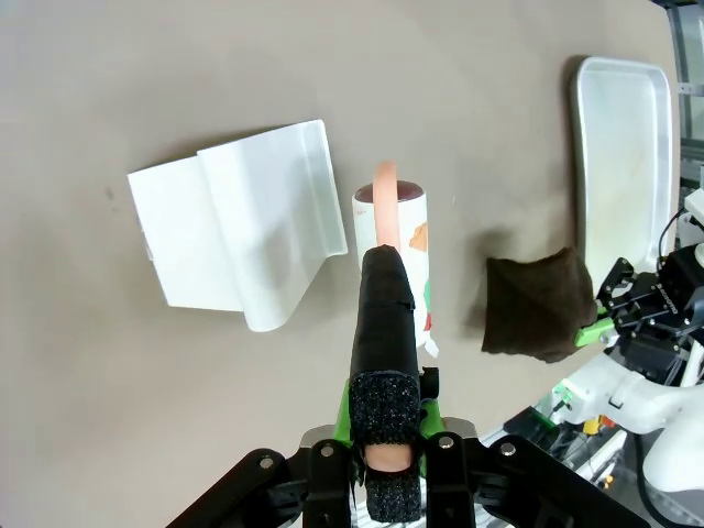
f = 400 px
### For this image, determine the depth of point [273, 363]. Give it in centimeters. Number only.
33.7

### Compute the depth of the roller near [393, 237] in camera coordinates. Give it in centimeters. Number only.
18.3

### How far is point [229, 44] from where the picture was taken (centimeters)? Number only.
24.5

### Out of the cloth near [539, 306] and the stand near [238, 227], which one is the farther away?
cloth

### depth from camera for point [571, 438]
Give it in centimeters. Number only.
87.0

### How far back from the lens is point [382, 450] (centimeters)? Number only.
10.0

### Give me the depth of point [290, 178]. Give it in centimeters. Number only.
25.4

